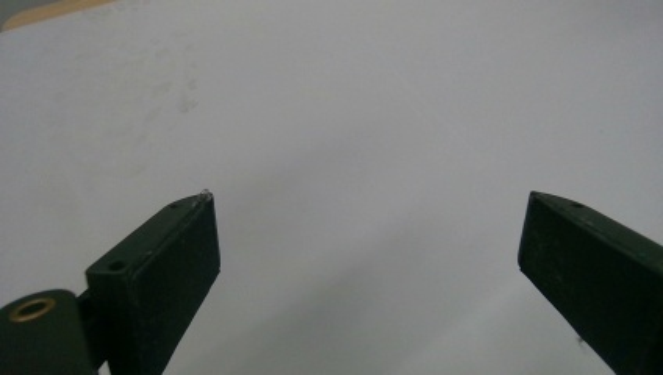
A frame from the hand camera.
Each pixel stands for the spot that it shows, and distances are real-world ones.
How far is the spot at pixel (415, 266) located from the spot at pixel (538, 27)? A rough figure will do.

221 millimetres.

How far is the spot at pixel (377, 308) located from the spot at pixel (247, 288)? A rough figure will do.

58 millimetres.

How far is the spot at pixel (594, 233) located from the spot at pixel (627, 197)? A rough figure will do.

130 millimetres.

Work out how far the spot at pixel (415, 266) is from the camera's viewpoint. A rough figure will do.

152 millimetres.

